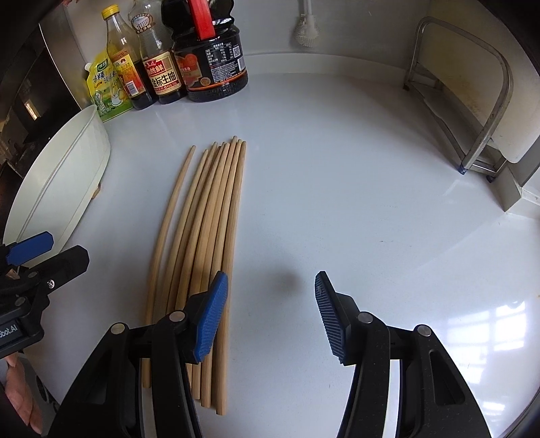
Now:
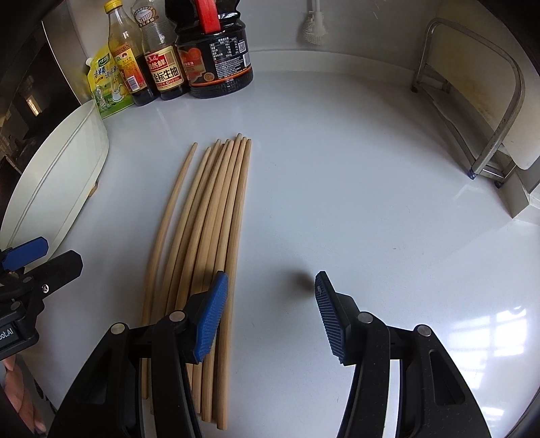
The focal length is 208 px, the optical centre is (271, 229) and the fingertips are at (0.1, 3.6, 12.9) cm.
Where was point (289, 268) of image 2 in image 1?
[286, 267]
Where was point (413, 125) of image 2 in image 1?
[404, 124]
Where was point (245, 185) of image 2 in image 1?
[240, 185]
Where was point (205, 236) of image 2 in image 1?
[203, 236]
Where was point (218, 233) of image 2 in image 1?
[216, 232]
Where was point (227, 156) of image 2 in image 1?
[224, 157]
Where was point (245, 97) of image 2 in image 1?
[241, 100]
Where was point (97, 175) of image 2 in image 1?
[100, 177]
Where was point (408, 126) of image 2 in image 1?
[399, 125]
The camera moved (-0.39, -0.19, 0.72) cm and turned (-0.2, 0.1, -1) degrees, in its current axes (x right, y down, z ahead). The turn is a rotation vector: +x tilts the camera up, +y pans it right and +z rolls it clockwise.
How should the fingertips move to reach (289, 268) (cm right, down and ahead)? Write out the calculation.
Match in image 1: (286, 267)
Lens distortion: small
Without the rotation = (286, 267) rotated by (0.2, -0.1, 1) degrees = (285, 266)
Shift in x = 285 − 289 = -4 px, too small to triangulate
Depth ≈ 13.2 cm
Right of the camera = (x − centre x) × depth ÷ focal length = (289 − 271) × 13.2 ÷ 208 = 1.1 cm
Down from the camera = (y − centre y) × depth ÷ focal length = (268 − 229) × 13.2 ÷ 208 = 2.5 cm
Offset = (right, down, depth) − fingertips = (1.1, 2.5, 13.2) − (0.1, 3.6, 12.9) = (1.0, -1.1, 0.3) cm
If I closed now, would that point be between the fingertips? maybe
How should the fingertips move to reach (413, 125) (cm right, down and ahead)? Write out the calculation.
Match in image 1: (404, 124)
Lens distortion: too large to triangulate
Depth ≈ 19.4 cm
Right of the camera ≈ 18.1 cm
Down from the camera ≈ -13.3 cm
Offset = (right, down, depth) − fingertips = (18.1, -13.3, 19.4) − (0.1, 3.6, 12.9) = (18.0, -16.9, 6.5) cm
If I closed now, would that point be between the fingertips? no
